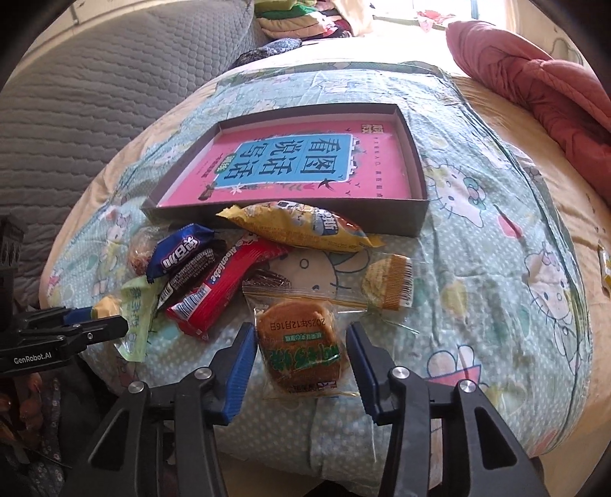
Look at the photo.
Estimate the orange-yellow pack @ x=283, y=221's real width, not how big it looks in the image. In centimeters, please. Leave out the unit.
3.1
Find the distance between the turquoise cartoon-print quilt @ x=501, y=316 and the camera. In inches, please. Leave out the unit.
4.8
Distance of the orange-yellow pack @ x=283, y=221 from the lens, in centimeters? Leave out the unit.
16.1
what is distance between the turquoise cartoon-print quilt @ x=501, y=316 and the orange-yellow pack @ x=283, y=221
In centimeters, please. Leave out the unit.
17.6
